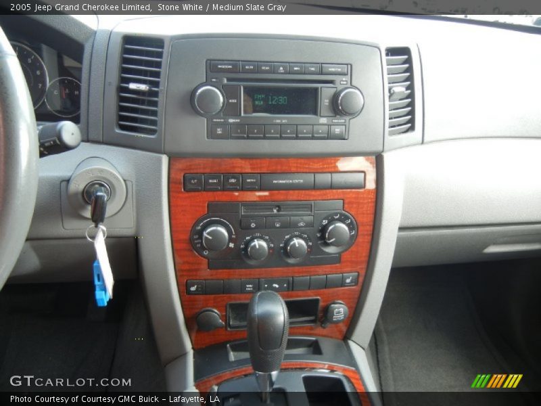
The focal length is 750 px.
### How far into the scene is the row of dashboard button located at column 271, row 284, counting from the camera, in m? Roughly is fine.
Its depth is about 0.99 m.

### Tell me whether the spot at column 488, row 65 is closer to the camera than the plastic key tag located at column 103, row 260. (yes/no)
no

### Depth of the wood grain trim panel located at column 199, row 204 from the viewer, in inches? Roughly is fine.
About 37 in from the camera.

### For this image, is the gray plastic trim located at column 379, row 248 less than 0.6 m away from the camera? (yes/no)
no

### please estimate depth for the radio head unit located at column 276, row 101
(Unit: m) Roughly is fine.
It's roughly 0.92 m from the lens.

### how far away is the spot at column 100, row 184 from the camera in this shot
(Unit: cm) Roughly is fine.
Roughly 91 cm.

